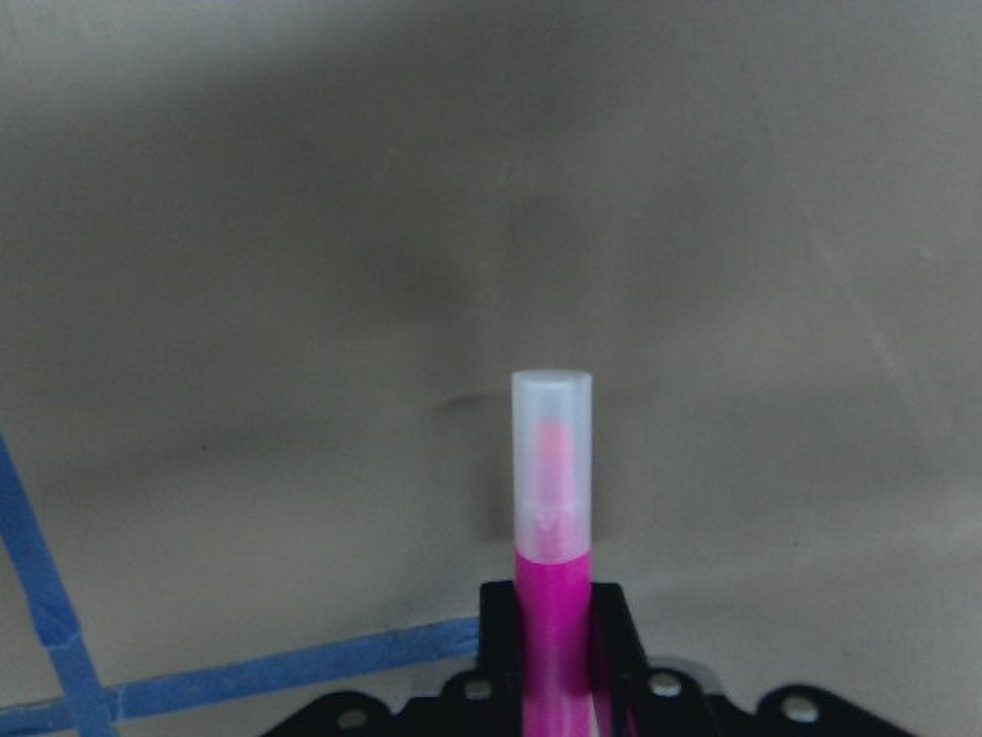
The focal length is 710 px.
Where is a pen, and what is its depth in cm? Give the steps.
Position in the image: (550, 399)
Endpoints: (516, 553), (588, 553)
Size in pixels = 588 - 516 = 72 px
True size ≈ 1.5 cm
Depth = focal length × true size / size in pixels = 710 × 1.5 / 72 = 14.8 cm
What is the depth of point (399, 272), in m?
0.15
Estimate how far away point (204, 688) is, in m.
0.17
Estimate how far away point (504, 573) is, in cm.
16.6
